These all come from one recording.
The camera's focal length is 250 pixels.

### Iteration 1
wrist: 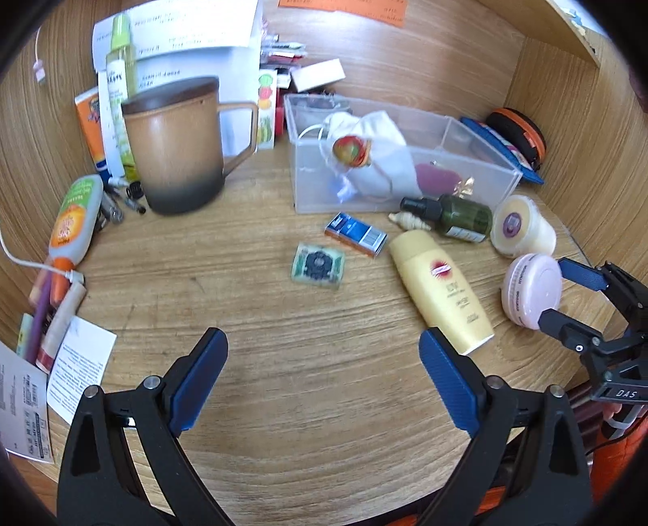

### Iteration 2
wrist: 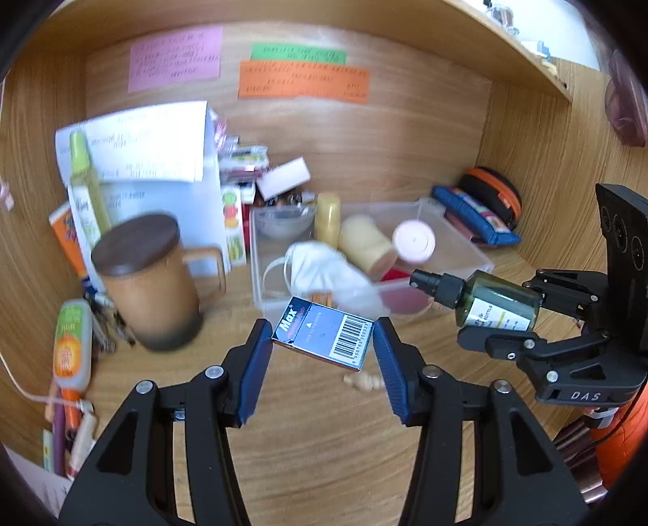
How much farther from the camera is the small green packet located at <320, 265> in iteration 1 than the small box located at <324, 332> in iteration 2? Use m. 0.05 m
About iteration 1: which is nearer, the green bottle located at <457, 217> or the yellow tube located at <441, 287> the yellow tube
